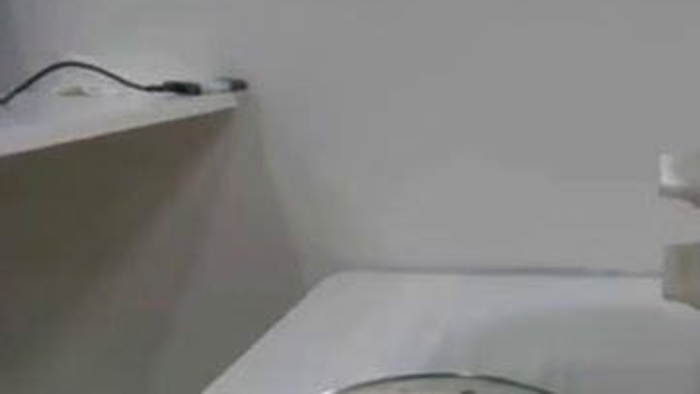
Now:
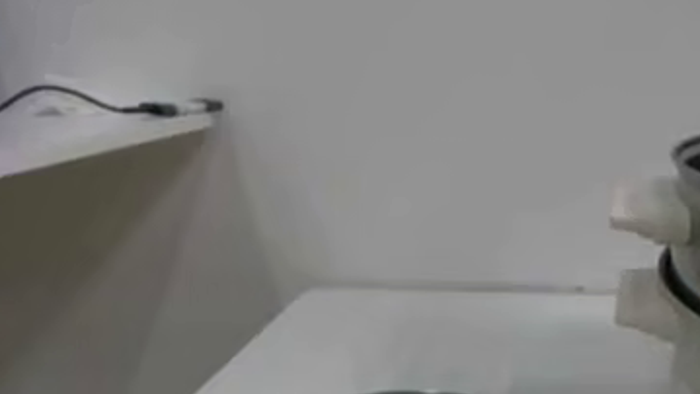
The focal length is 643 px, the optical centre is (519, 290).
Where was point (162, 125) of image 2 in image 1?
[187, 104]
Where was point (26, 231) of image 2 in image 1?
[52, 214]
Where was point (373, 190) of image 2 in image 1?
[399, 169]
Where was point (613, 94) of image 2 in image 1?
[647, 67]
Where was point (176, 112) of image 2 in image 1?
[200, 91]
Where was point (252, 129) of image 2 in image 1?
[276, 108]
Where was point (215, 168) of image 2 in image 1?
[239, 149]
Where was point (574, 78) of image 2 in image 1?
[606, 52]
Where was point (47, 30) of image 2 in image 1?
[71, 9]
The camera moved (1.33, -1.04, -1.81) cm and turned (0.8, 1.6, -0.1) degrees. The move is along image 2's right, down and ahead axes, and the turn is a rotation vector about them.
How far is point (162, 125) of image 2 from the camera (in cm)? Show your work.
Match in image 1: (187, 104)
Lens distortion: small
Corrected for the turn = (187, 104) rotated by (-0.8, -1.6, 0.1) degrees = (166, 110)
Shift in y = 110 - 125 = -15 px
Pixels from centre = 110 - 290 = -180 px
Depth = (focal length * move down - pixels from centre * move ahead) / shift = (643 * (-1.04) - (-180) * (-1.81)) / (-15) = (-668.72 - 325.8) / (-15) = -994.52 / (-15) = 66.3 cm
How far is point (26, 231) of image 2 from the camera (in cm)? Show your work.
Match in image 1: (52, 214)
Lens distortion: small
Corrected for the turn = (52, 214) rotated by (-0.8, -1.6, 0.1) degrees = (25, 221)
Shift in y = 221 - 231 = -10 px
Pixels from centre = 221 - 290 = -69 px
Depth = (focal length * move down - pixels from centre * move ahead) / shift = (643 * (-1.04) - (-69) * (-1.81)) / (-10) = (-668.72 - 124.89) / (-10) = -793.61 / (-10) = 79.4 cm
